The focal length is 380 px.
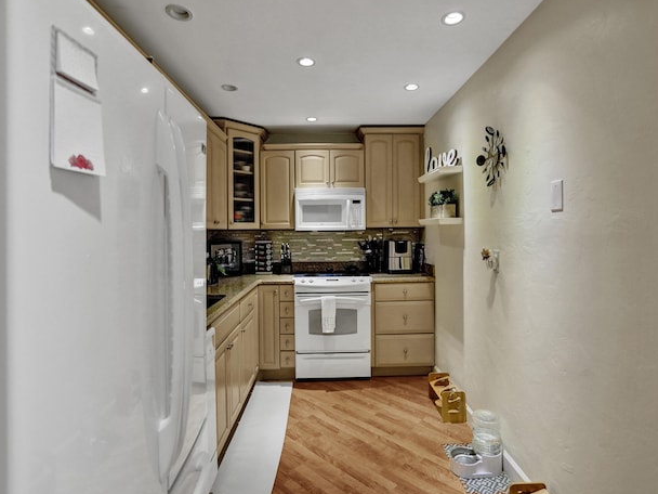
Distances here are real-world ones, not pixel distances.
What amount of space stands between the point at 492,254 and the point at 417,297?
1.31 m

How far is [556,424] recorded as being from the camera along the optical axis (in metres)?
1.65

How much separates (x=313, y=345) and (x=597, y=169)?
8.50 ft

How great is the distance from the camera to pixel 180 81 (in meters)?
2.66

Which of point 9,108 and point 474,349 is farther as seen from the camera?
point 474,349

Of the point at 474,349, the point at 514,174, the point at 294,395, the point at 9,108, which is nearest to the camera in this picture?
the point at 9,108

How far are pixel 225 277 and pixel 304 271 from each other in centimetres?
84

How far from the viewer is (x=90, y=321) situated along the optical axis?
1.82 ft

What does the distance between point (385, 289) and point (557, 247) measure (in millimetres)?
1941

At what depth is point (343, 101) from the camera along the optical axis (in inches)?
121

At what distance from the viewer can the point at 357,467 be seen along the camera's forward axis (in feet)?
7.04

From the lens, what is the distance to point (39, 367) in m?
0.47

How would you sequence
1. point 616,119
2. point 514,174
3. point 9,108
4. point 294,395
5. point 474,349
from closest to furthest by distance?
1. point 9,108
2. point 616,119
3. point 514,174
4. point 474,349
5. point 294,395

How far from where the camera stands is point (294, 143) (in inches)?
160

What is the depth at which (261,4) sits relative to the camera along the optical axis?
1.77m

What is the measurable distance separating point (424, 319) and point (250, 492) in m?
2.08

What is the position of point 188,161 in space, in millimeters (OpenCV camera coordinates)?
(-336, -204, 924)

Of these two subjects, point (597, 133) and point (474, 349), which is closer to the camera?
point (597, 133)

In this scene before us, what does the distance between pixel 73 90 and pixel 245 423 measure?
8.56ft

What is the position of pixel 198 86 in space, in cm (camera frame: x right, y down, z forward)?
(-92, -113, 271)

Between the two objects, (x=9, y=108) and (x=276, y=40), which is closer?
(x=9, y=108)

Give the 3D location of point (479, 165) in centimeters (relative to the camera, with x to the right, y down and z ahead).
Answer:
(92, -50, 233)

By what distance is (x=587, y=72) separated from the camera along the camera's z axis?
1424 millimetres
